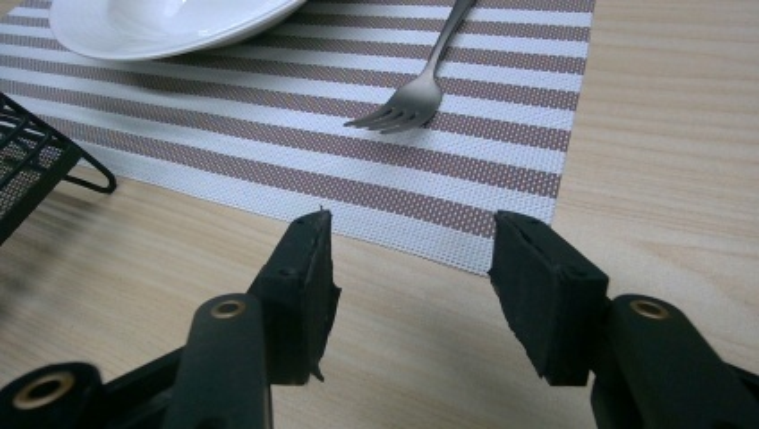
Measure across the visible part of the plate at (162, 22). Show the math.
Real span ≈ 12.1 cm
Opposite edges: (52, 30), (264, 30)
Span in pixels = 264 - 52 = 212 px
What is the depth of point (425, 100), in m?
0.180
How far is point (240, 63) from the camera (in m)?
0.228
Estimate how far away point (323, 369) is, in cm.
13.0
